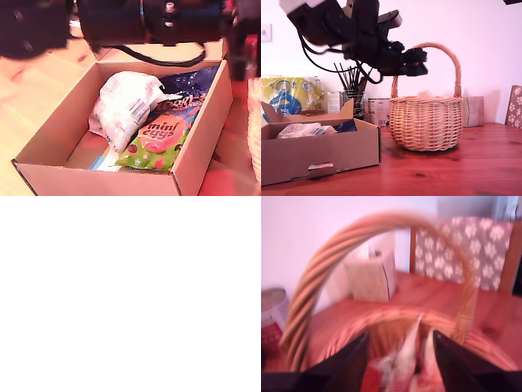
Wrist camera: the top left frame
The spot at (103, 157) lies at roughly 52.3 centimetres from the camera.
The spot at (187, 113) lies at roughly 49.8 centimetres from the camera.
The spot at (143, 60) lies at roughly 58.5 centimetres from the camera.
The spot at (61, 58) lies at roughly 79.1 centimetres from the camera.
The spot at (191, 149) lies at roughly 41.5 centimetres from the camera.
